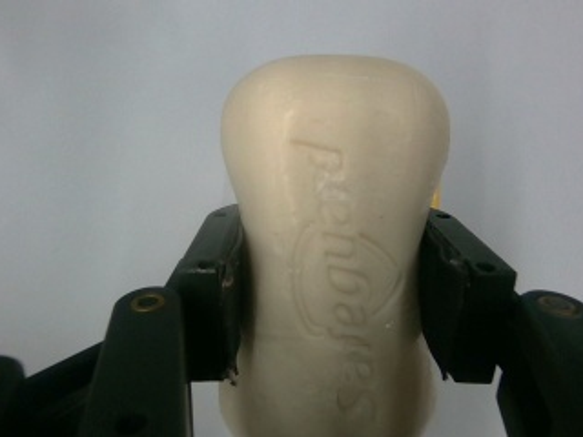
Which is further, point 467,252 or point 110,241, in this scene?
point 110,241

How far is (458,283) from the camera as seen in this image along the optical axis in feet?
0.22

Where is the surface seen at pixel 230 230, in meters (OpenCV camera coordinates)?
(-0.012, 0.002, 0.080)

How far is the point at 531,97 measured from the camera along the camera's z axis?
0.24 metres

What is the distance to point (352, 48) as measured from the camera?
0.774ft

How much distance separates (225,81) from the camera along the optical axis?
0.23m

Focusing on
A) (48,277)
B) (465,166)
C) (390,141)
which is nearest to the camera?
(390,141)

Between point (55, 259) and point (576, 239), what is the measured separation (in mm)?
299

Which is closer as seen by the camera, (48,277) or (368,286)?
(368,286)

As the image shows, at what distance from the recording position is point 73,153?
0.22m

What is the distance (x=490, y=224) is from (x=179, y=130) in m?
0.19

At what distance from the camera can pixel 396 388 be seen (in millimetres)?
73

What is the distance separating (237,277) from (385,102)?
0.04 m

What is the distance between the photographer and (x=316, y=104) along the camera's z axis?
0.07m

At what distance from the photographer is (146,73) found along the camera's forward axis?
224 millimetres

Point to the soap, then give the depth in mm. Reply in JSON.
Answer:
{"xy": [337, 246], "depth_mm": 68}

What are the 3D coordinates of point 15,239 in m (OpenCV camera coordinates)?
(-0.148, 0.011, 0.209)

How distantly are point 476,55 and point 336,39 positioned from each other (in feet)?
0.29
